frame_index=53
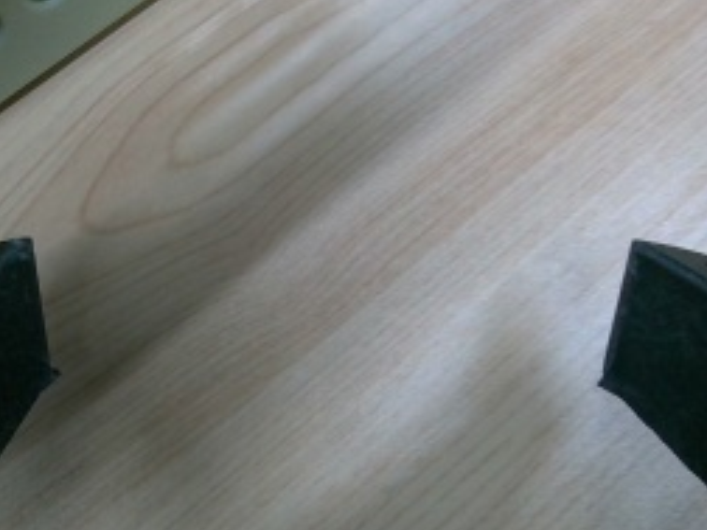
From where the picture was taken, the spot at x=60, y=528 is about 102 millimeters away.
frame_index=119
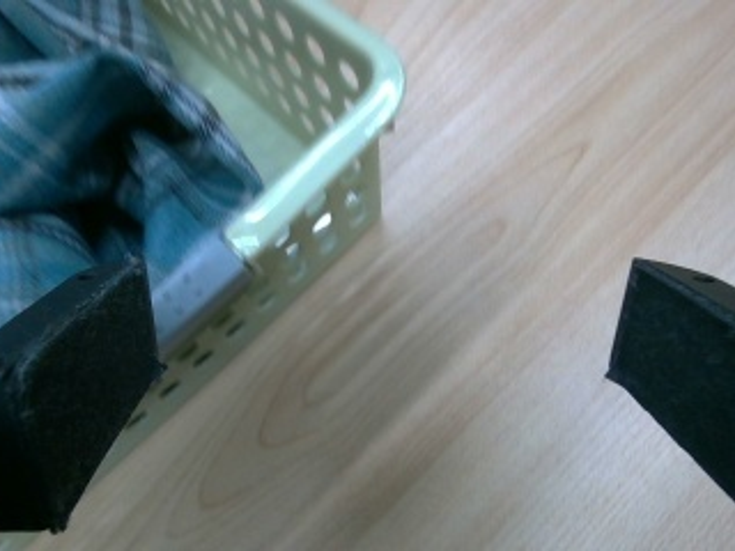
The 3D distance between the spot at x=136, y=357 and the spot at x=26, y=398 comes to 26 millimeters.
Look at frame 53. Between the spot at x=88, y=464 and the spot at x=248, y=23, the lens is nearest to the spot at x=88, y=464.
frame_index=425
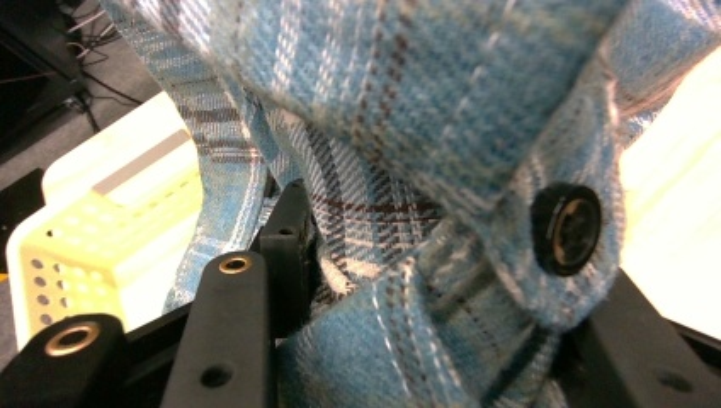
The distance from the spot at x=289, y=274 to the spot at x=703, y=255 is 286 millimeters.
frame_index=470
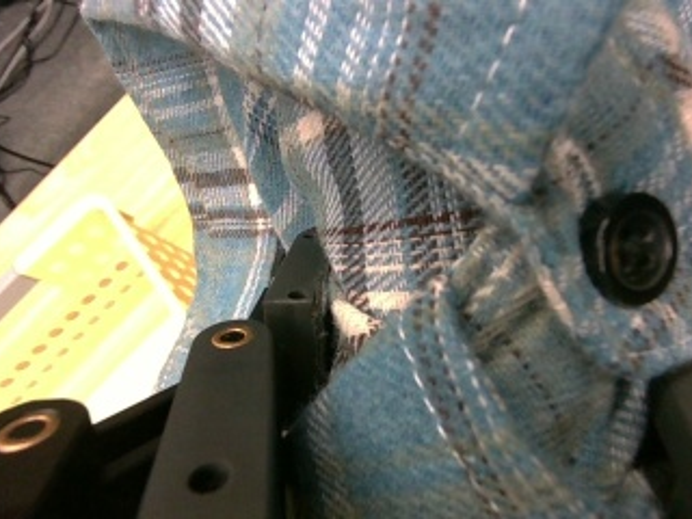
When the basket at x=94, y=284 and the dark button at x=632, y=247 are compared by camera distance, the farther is the basket.
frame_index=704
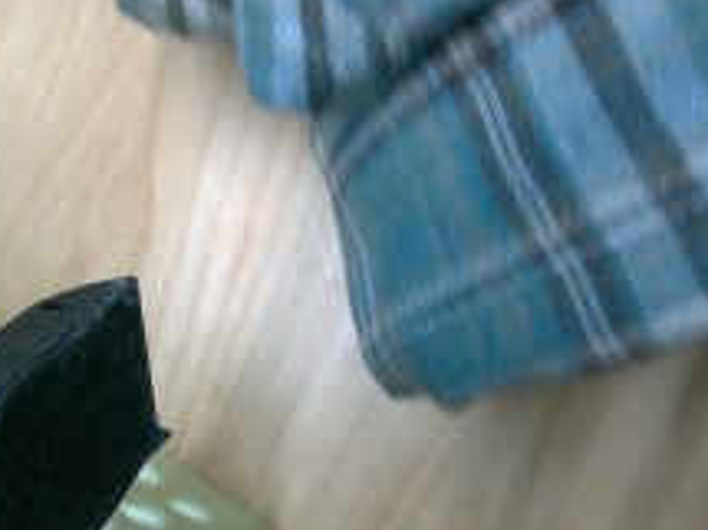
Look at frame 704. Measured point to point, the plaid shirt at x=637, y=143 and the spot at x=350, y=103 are 44 millimeters apart.
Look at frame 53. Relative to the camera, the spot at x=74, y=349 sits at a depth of 109 millimeters.
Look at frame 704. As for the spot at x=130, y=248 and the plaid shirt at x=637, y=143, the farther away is the spot at x=130, y=248.
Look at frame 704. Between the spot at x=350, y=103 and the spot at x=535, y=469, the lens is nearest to the spot at x=350, y=103.
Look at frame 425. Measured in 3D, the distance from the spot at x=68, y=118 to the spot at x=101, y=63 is 264 millimeters.
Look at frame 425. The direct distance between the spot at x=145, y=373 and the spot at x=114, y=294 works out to 295 millimeters.
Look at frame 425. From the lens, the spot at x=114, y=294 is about 303 millimeters away.
